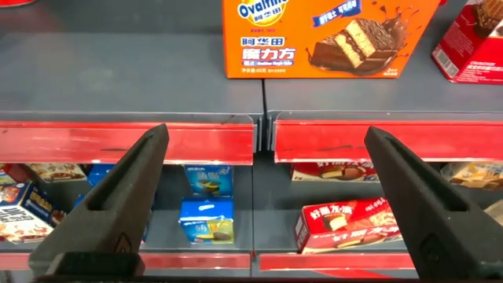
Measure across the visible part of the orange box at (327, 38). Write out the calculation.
True span ≈ 17.6 cm
Opposite edges: (225, 38), (419, 38)
Span in the image = 419 - 225 = 194 px
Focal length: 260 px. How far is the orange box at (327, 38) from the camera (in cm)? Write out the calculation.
Depth = focal length × true span / span in the image = 260 × 17.6 / 194 = 23.6 cm
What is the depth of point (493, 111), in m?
0.233
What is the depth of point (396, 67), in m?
0.254
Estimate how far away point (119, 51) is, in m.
0.298
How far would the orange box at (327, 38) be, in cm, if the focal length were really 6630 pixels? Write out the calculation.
Depth = focal length × true span / span in the image = 6630 × 17.6 / 194 = 601.5 cm
